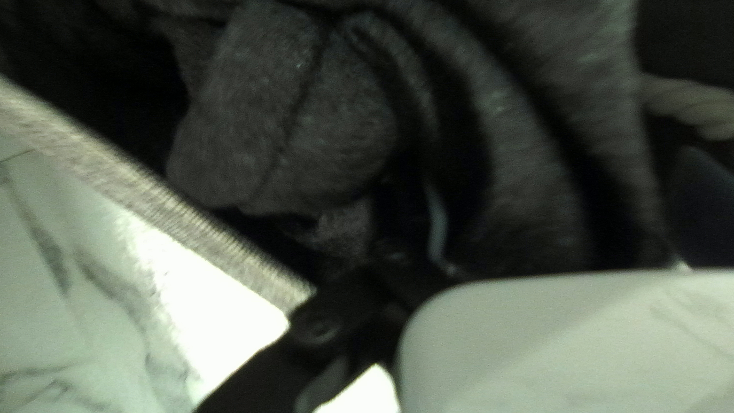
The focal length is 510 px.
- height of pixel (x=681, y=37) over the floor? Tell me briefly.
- It's 7.0cm up.
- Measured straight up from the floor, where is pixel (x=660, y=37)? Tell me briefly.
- Its height is 6.3cm.
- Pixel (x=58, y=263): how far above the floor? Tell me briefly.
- It's 0.0cm up.
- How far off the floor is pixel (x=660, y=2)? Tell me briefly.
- It's 6.5cm up.
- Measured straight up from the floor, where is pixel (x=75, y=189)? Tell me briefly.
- It's 0.0cm up.
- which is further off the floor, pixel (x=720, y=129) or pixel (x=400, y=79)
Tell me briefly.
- Pixel (x=400, y=79) is higher.
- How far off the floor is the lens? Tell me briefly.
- It's 26.7cm up.
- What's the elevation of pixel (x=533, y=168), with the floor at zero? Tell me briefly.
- It's 14.7cm up.
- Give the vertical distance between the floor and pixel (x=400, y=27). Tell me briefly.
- Its height is 13.5cm.
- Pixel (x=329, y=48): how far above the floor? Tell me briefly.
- It's 12.9cm up.
